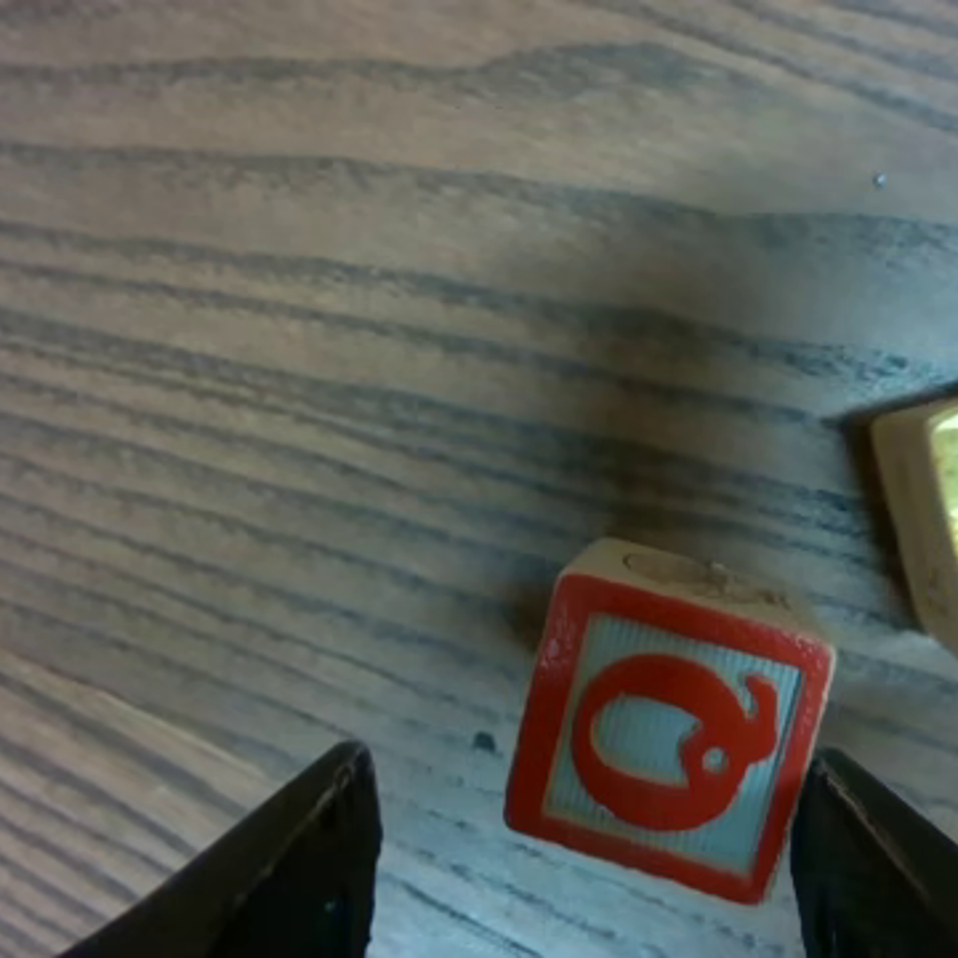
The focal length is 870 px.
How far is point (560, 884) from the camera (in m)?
0.122
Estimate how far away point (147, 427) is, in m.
0.129
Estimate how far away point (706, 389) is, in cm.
11.6
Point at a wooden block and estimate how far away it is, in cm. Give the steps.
Location: (679, 682)
Edges: (532, 675), (807, 757)
Apparent span = sqrt((807 - 532)**2 + (757 - 675)**2) = 287 px
Physical span ~ 2.9 cm
Distance = focal length * physical span / apparent span = 870 * 2.9 / 287 = 8.8 cm
